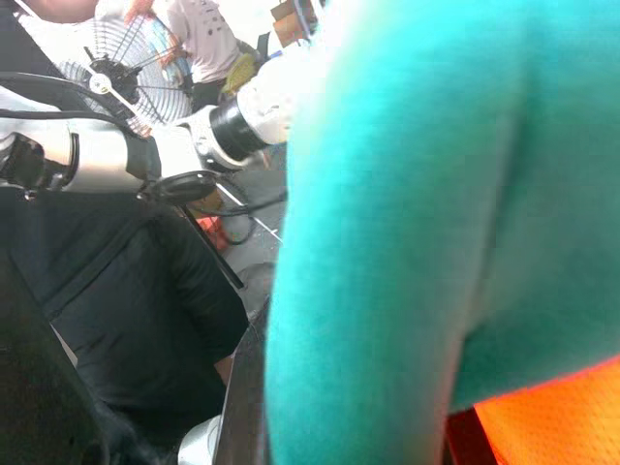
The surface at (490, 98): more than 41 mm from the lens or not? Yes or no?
yes
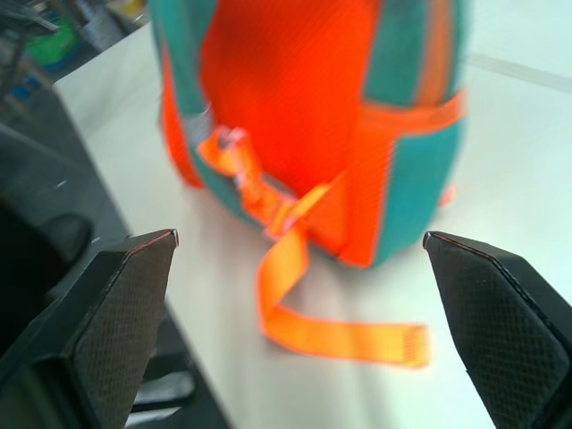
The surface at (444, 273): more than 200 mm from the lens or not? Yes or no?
no
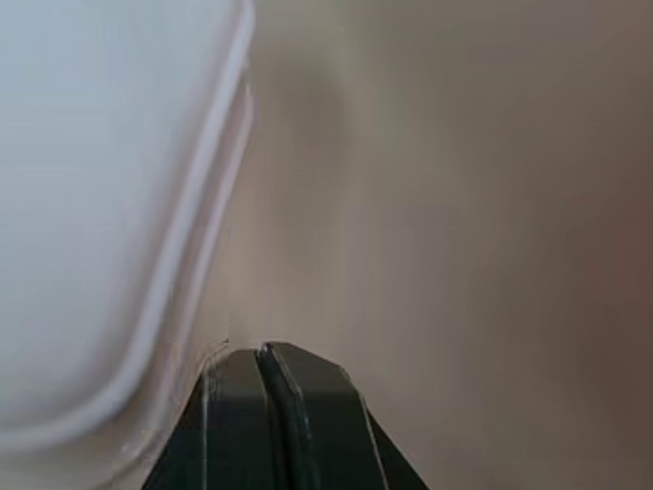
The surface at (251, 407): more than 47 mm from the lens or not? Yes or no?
yes
